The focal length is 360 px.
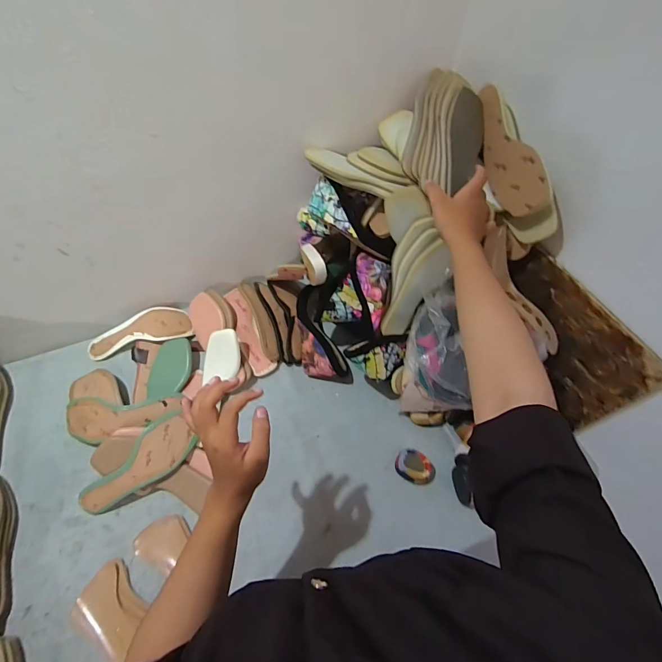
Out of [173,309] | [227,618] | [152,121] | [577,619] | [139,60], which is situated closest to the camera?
[577,619]

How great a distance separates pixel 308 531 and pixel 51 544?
1.402ft

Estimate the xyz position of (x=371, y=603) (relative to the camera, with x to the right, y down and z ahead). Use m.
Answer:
(0.031, 0.211, 0.279)

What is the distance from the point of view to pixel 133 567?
0.57 m

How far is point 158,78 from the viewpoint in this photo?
0.52m

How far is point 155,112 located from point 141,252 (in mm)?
255

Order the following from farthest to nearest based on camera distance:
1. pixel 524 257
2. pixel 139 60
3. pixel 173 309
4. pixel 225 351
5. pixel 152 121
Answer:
pixel 173 309 → pixel 225 351 → pixel 524 257 → pixel 152 121 → pixel 139 60

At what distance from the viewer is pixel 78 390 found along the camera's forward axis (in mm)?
735

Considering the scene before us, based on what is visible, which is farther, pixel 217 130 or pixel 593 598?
pixel 217 130

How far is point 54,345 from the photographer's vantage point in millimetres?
808

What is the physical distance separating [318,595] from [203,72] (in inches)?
26.52

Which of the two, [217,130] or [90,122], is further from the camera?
[217,130]

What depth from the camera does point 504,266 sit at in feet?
2.07

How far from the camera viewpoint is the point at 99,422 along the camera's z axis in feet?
2.22

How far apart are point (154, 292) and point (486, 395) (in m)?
0.69

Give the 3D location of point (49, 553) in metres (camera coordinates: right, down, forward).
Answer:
(-0.459, 0.364, 0.590)

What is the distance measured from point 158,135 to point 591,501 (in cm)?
71.0

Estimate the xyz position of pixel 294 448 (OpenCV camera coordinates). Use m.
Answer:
(-0.069, 0.222, 0.681)

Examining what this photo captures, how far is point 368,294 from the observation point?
72.3 centimetres

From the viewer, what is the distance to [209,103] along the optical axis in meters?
0.57

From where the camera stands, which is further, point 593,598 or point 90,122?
point 90,122

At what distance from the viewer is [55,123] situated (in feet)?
1.69

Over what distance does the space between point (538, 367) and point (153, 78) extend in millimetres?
627
